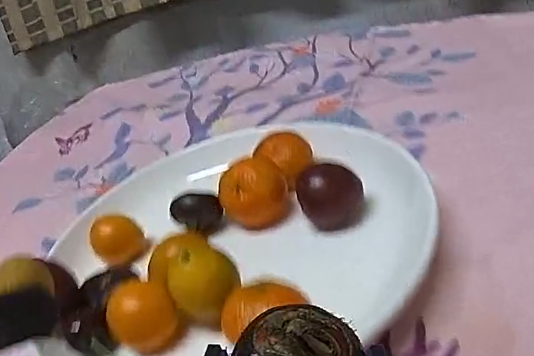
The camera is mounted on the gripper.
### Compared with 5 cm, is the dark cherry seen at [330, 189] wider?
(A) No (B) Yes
A

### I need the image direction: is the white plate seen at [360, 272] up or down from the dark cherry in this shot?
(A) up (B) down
B

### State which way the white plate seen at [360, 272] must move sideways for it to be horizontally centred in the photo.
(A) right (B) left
B

